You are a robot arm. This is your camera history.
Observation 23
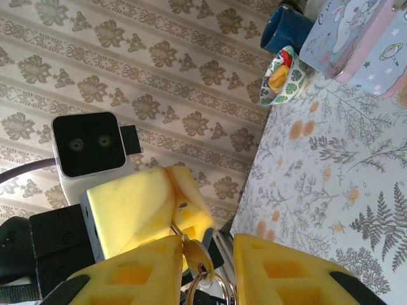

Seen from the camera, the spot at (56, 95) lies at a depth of 59.5 centimeters.
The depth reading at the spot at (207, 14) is 63.7 centimeters.
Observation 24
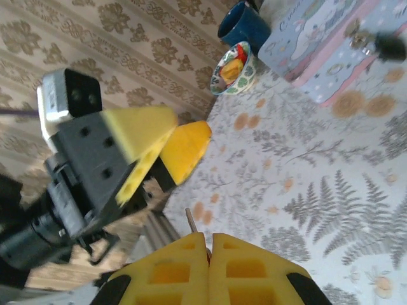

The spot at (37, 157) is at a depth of 55.4 centimeters.
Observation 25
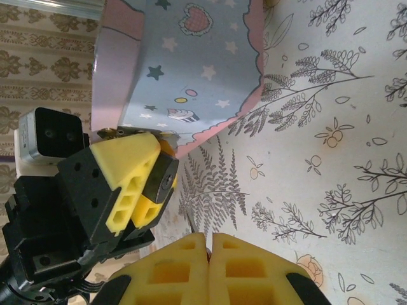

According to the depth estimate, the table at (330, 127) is 11.2 centimeters from the camera.
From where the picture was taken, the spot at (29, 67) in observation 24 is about 52.0 centimeters away.
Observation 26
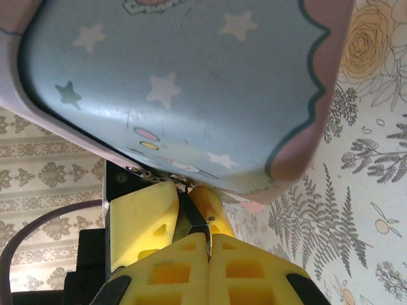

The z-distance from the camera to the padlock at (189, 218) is 9.9 centimeters.
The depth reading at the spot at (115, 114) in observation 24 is 13.7 centimeters.
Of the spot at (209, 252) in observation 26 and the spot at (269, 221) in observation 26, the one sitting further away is the spot at (269, 221) in observation 26.
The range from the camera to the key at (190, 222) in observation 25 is 28.0 centimeters.
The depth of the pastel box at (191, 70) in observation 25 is 11.1 centimeters.
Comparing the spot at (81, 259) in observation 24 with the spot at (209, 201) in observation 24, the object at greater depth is the spot at (81, 259) in observation 24.
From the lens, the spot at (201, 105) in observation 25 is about 13.0 centimeters away.
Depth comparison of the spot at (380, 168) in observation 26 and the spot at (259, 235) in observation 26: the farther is the spot at (259, 235) in observation 26.
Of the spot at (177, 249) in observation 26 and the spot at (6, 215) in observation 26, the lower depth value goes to the spot at (177, 249) in observation 26.
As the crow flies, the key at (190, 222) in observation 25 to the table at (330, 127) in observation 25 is 20.5 centimeters.
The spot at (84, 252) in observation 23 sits 13.7 centimeters from the camera.
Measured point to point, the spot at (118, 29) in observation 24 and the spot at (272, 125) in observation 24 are 42.9 centimeters apart.
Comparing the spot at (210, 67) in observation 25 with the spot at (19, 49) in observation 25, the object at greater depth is the spot at (19, 49) in observation 25.
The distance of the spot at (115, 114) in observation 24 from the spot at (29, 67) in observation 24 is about 52.7 centimeters.
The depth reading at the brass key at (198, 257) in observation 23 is 11.0 centimeters.
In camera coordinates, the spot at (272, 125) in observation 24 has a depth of 42.6 centimeters.
